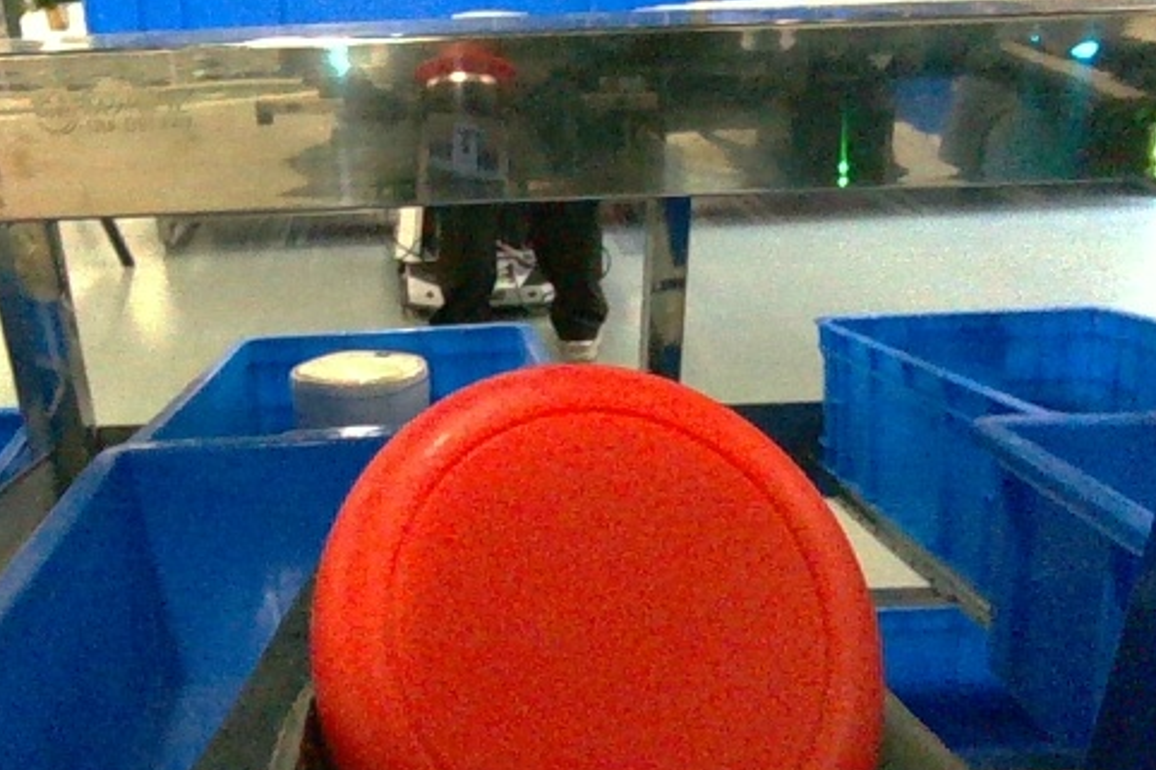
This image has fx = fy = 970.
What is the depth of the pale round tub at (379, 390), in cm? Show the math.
Actual size: about 13.9 cm
Endpoints: (291, 390), (430, 390)
Size in pixels = 430 - 291 = 139 px
Distance = focal length * actual size / size in pixels = 970 * 13.9 / 139 = 97.0 cm
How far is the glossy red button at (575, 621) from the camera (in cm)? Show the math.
Actual size: about 3.8 cm
Endpoints: (310, 621), (876, 621)
Size in pixels = 876 - 310 = 566 px
Distance = focal length * actual size / size in pixels = 970 * 3.8 / 566 = 6.5 cm
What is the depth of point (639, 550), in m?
0.064
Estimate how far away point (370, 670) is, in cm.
6.1
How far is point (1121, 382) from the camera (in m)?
1.033
